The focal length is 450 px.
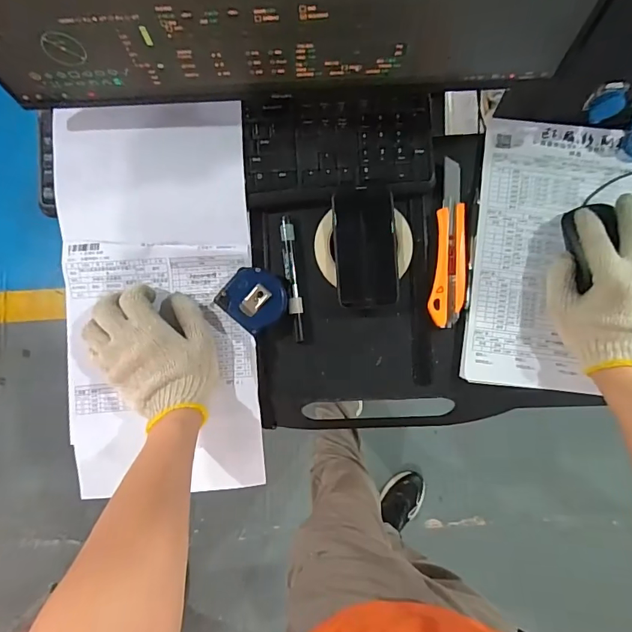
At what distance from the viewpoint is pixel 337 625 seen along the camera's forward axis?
548mm

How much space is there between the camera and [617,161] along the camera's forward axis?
50.8cm

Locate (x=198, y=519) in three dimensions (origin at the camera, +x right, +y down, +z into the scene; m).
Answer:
(-0.358, 0.621, 1.387)

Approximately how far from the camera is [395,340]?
1.687 feet

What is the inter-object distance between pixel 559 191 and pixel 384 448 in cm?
107.1

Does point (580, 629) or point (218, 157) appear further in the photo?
point (580, 629)

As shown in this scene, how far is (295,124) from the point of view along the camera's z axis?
507 millimetres

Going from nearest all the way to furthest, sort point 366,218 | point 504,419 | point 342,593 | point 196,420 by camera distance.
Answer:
point 196,420 → point 366,218 → point 342,593 → point 504,419

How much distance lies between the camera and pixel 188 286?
522 mm

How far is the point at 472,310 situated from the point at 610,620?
1089 millimetres

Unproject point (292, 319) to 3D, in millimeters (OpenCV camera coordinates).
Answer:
(-27, 4, 516)

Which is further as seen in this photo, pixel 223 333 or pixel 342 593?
pixel 342 593

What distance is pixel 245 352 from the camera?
0.515 metres

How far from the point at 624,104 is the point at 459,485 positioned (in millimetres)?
1201

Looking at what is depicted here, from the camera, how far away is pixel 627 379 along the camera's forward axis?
435mm

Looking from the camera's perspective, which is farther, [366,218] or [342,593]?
[342,593]

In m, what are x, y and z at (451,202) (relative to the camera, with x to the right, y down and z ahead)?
(0.152, -0.127, 0.509)

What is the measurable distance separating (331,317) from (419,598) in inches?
15.11

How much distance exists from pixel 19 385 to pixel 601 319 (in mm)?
1711

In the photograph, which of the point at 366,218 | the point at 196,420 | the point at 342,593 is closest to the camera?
the point at 196,420

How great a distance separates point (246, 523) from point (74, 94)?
1268 mm

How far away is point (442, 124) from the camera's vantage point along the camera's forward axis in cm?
74.6

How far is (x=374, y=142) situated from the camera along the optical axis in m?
0.503
